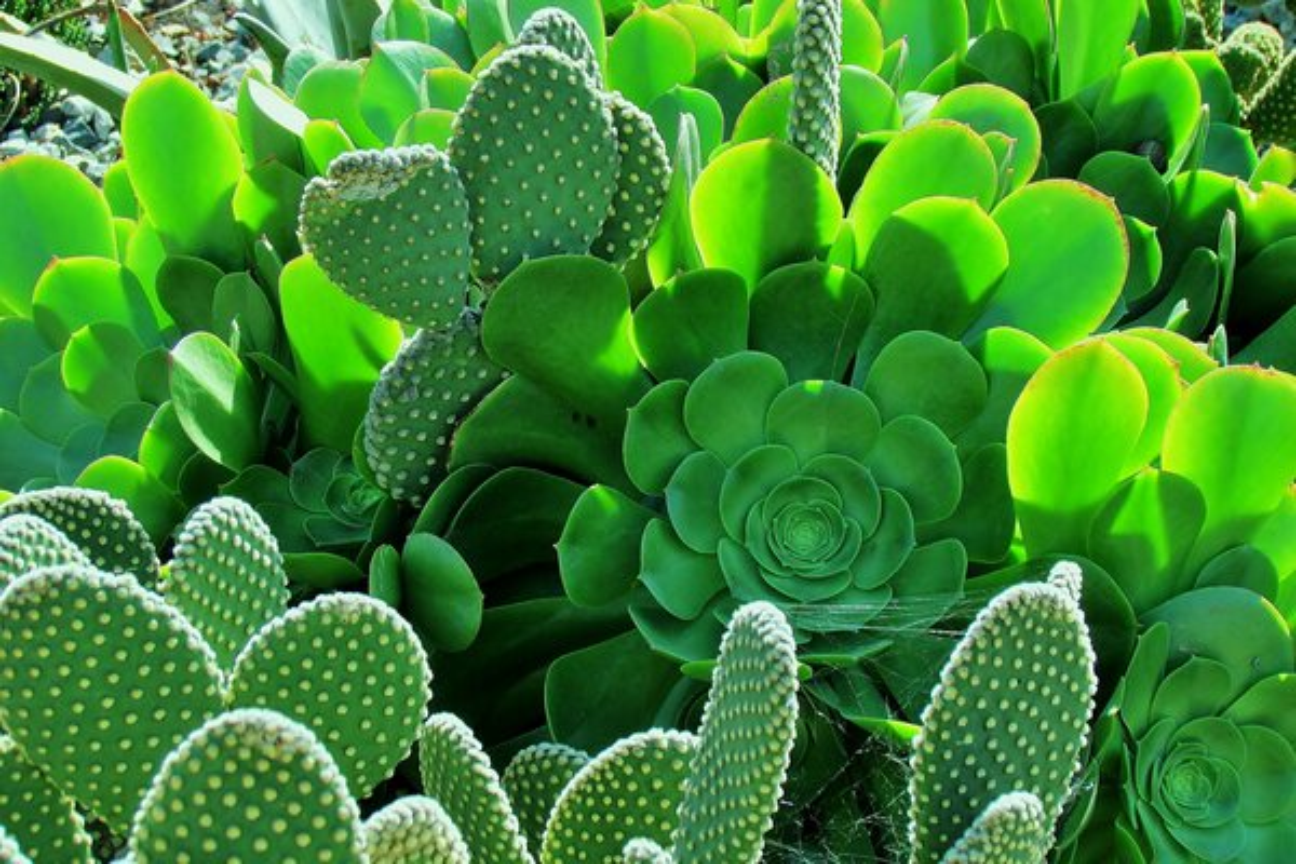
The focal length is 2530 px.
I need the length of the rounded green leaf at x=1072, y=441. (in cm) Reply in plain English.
The physical length of the rounded green leaf at x=1072, y=441 comes to roughly 9.8cm.
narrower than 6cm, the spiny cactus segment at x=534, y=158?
No
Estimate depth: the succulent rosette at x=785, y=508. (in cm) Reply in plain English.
The scene depth at the succulent rosette at x=785, y=508 is 116.9cm.
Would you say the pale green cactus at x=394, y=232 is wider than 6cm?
Yes
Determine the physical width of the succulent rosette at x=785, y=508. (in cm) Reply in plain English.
Edge to edge, the succulent rosette at x=785, y=508 spans 15.2cm.
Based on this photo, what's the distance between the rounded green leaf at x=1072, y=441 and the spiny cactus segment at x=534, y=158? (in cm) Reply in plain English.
The distance from the rounded green leaf at x=1072, y=441 to the spiny cactus segment at x=534, y=158 is 28.2cm.
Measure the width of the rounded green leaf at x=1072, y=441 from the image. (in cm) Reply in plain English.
The breadth of the rounded green leaf at x=1072, y=441 is about 5.6cm.
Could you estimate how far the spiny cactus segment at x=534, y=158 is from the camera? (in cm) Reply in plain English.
The spiny cactus segment at x=534, y=158 sits 118.5cm from the camera.
